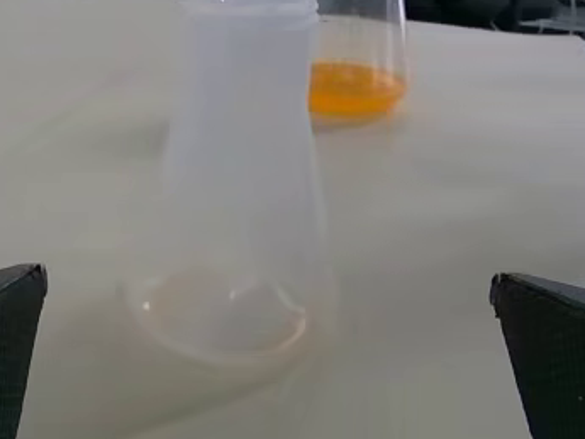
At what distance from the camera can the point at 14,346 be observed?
0.083m

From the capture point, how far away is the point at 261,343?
26.5 cm

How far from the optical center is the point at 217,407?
23.6cm

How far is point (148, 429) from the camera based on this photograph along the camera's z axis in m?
0.224

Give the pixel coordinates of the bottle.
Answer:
(238,180)

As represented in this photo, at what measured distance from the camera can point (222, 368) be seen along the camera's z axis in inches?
9.90

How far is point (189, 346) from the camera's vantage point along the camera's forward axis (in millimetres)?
259

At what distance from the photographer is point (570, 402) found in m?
0.084
